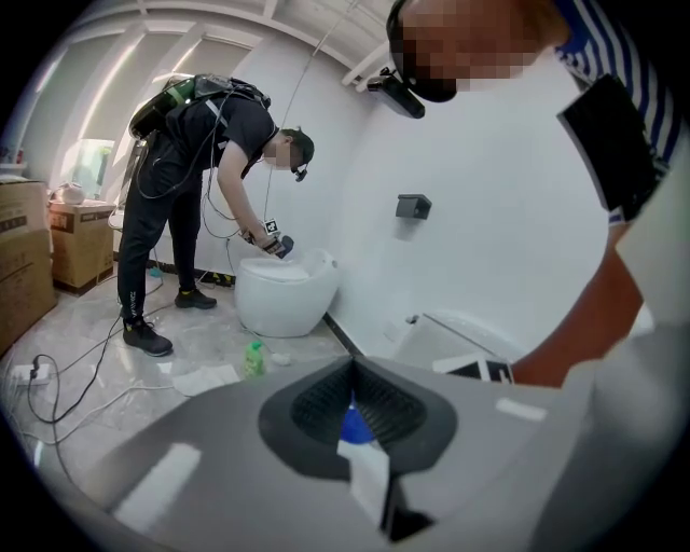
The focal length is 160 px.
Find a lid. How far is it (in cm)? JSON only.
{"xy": [281, 271], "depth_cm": 94.7}
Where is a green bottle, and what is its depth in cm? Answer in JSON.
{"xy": [252, 355], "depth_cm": 60.0}
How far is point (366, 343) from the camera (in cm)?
106.0
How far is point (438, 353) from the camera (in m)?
0.394
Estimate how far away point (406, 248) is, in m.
0.935
